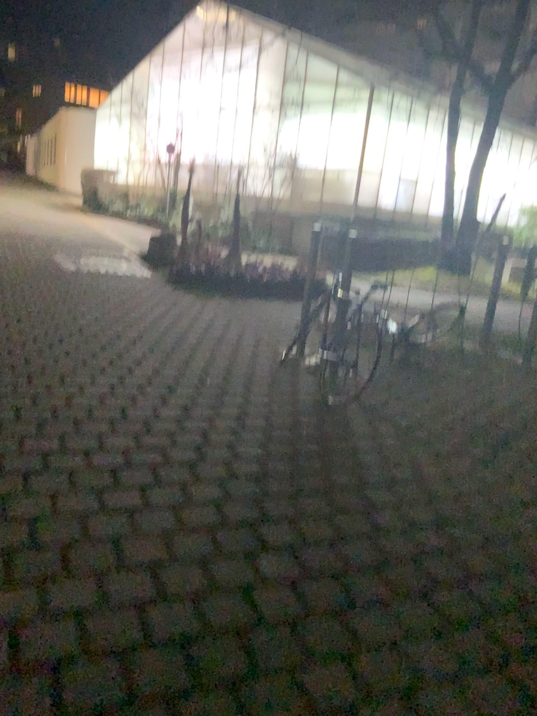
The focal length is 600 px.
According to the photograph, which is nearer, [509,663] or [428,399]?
[509,663]

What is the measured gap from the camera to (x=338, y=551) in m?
2.58

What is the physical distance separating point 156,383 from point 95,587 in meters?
2.31

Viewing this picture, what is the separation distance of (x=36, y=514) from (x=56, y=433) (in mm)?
821

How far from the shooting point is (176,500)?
109 inches

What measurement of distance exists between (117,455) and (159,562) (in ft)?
3.04

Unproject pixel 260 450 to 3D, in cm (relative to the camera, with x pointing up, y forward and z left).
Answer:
(-58, 347, 4)

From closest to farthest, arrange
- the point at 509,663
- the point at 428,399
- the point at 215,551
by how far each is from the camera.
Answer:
the point at 509,663 < the point at 215,551 < the point at 428,399

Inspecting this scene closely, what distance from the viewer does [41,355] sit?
15.1ft

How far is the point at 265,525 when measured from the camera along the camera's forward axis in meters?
2.69

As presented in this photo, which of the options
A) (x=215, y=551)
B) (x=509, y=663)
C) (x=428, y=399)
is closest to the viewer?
(x=509, y=663)

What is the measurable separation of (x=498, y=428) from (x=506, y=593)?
2.12m

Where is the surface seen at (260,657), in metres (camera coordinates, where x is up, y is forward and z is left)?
(-1.00, 1.94, 0.02)

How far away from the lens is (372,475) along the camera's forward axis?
336 centimetres

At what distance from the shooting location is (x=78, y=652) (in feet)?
6.00

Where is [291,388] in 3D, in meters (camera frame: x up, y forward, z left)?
(-0.31, 4.72, -0.19)

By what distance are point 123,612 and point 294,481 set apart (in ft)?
4.30

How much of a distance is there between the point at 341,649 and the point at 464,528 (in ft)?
3.82

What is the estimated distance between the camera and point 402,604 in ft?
7.57

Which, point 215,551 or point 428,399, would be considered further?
point 428,399

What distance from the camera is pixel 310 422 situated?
4.04m

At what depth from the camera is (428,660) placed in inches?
80.0
